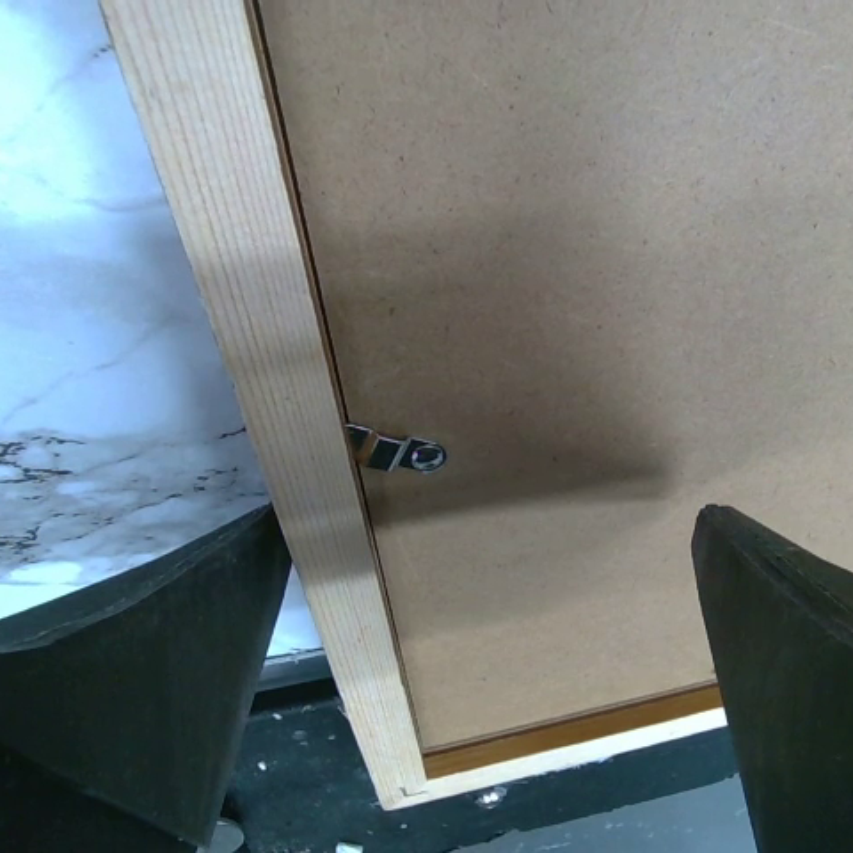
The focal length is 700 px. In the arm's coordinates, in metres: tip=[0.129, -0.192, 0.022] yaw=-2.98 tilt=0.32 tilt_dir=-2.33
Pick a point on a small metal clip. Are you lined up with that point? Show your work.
Small metal clip: pixel (375, 452)
Spot straight below the gripper: (487, 496)
Gap right in the picture ~ -0.022 m
Gap up in the picture ~ 0.018 m
Picture right, in the arm's axes = (cos(yaw), sin(yaw)) = (cos(-2.98), sin(-2.98)) = (-0.987, -0.161)
Picture up, in the arm's axes = (-sin(yaw), cos(yaw)) = (0.161, -0.987)
Move = gap right * picture right + gap up * picture up = -0.022 * (-0.987, -0.161) + 0.018 * (0.161, -0.987) = (0.025, -0.014) m
Target = tip + move = (0.129, -0.192) + (0.025, -0.014) = (0.154, -0.206) m
Length of the move = sqrt(0.025**2 + (-0.014)**2) = 0.029 m
Lined up (within 0.02 m)? 0.029 >= 0.02, so no
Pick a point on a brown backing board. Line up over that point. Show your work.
Brown backing board: pixel (676, 256)
Spot straight below the gripper: (487, 496)
Gap right in the picture ~ 0.039 m
Gap up in the picture ~ 0.052 m
Picture right, in the arm's axes = (cos(yaw), sin(yaw)) = (cos(-2.98), sin(-2.98)) = (-0.987, -0.161)
Picture up, in the arm's axes = (-sin(yaw), cos(yaw)) = (0.161, -0.987)
Move = gap right * picture right + gap up * picture up = 0.039 * (-0.987, -0.161) + 0.052 * (0.161, -0.987) = (-0.030, -0.058) m
Target = tip + move = (0.129, -0.192) + (-0.030, -0.058) = (0.099, -0.250) m
Length of the move = sqrt((-0.030)**2 + (-0.058)**2) = 0.065 m
Lined up to begin with (within 0.02 m)? 0.065 >= 0.02, so no
